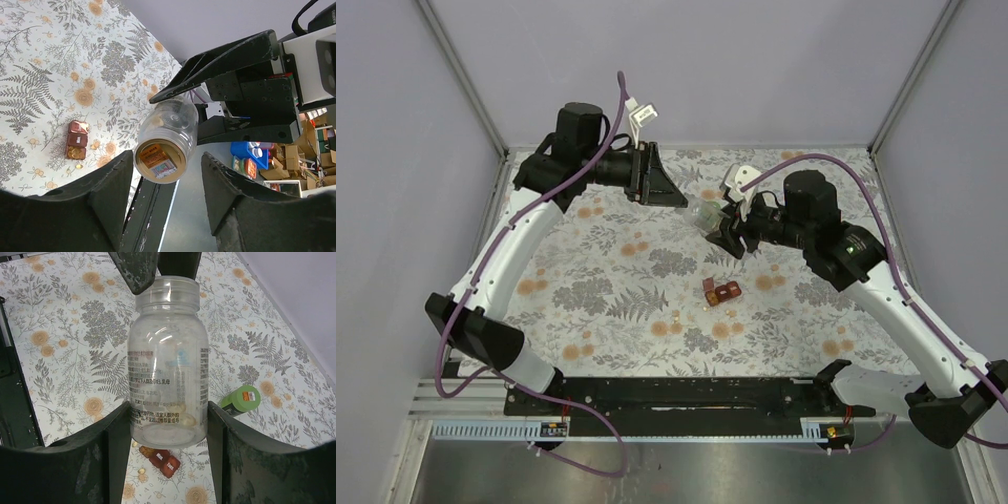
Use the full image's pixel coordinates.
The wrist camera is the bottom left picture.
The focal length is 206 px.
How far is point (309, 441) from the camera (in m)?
0.496
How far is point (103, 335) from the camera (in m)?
0.513
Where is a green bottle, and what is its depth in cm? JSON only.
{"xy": [240, 400], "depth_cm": 39.2}
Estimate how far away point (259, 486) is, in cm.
6.0
